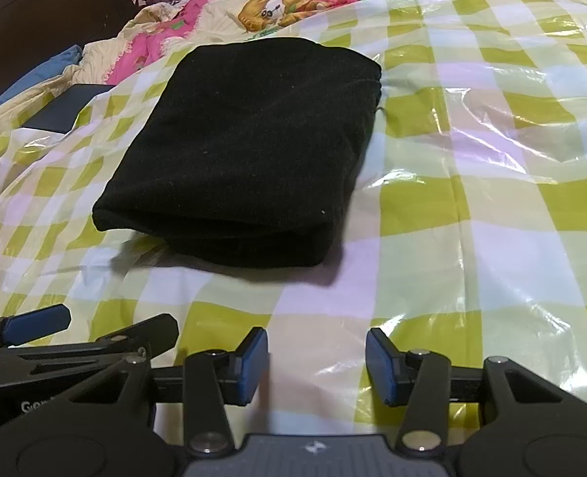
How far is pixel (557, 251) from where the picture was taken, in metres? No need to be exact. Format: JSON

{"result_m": 0.16}

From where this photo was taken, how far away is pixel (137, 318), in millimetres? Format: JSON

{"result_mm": 232}

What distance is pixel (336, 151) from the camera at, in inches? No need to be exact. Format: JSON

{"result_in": 8}

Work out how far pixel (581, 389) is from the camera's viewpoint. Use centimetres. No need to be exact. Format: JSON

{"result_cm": 11}

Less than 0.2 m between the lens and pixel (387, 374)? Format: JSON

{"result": true}

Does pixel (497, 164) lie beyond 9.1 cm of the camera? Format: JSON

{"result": true}

